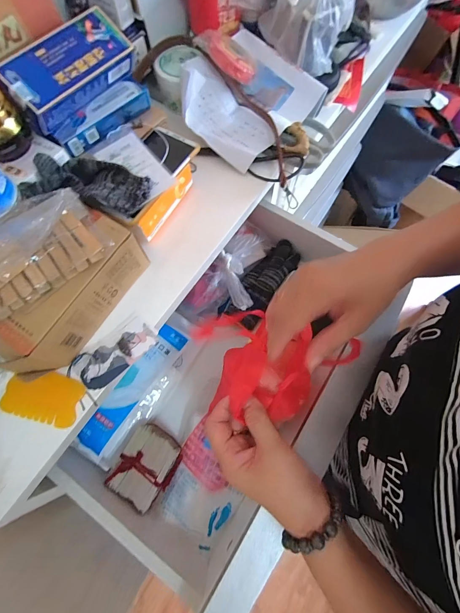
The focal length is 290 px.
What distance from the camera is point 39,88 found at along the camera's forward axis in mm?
319

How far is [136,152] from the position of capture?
376 mm

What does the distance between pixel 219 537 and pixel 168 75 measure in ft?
2.242

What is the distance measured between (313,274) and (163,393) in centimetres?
34.2

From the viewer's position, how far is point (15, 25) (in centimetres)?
32.1

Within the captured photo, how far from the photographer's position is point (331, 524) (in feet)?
0.758

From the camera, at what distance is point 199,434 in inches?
17.74

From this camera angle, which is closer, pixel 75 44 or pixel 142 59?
pixel 75 44

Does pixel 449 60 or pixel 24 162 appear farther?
pixel 449 60

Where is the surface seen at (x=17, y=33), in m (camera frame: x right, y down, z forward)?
(-0.245, -0.316, 0.326)

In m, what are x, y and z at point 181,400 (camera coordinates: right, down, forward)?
(-0.079, 0.155, 0.480)

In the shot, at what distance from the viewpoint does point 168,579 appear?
0.341m

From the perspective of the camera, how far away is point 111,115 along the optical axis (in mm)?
382

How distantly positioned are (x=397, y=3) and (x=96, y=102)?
0.597 meters

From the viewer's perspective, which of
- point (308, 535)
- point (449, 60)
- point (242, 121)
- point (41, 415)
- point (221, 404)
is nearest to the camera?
point (308, 535)

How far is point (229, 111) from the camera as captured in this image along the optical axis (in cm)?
45.8

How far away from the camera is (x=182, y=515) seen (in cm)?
40.3

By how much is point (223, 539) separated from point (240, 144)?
1.869ft

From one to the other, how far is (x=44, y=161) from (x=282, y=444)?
402 millimetres

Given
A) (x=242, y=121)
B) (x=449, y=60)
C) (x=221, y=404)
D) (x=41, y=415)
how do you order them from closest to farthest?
1. (x=221, y=404)
2. (x=41, y=415)
3. (x=242, y=121)
4. (x=449, y=60)

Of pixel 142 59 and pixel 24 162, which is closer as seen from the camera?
pixel 24 162

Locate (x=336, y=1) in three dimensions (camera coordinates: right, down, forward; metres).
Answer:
(0.147, -0.420, 0.389)

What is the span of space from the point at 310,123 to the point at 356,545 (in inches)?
21.60
